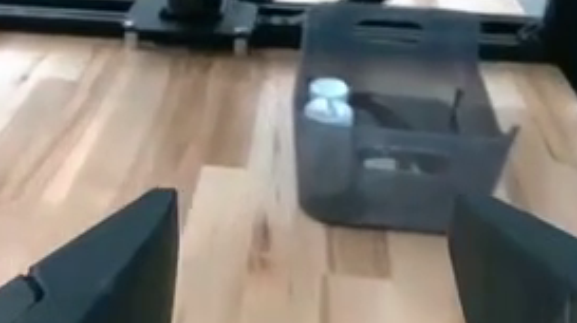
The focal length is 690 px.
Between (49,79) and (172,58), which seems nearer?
(49,79)

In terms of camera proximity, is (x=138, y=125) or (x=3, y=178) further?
(x=138, y=125)

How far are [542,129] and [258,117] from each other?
23.9 centimetres

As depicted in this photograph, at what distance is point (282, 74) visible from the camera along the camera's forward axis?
643 mm

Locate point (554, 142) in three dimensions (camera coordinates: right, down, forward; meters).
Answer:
(0.217, -0.016, 0.567)

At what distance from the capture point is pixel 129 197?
0.48 m

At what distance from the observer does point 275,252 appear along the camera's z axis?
1.458 feet

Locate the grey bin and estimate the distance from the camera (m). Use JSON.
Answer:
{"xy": [398, 142], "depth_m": 0.417}

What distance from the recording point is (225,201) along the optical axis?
0.48 m

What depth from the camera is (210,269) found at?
0.43 metres

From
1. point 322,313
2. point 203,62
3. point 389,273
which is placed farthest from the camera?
point 203,62

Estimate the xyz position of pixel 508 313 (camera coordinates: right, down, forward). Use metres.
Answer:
(0.028, 0.019, 0.089)

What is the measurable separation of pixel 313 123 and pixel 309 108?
2.1cm

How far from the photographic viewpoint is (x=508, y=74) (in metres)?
0.67

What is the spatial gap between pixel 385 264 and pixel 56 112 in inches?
12.00

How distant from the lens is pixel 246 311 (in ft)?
1.32

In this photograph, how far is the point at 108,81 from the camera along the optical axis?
0.62 m

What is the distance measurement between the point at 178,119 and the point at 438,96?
8.96 inches
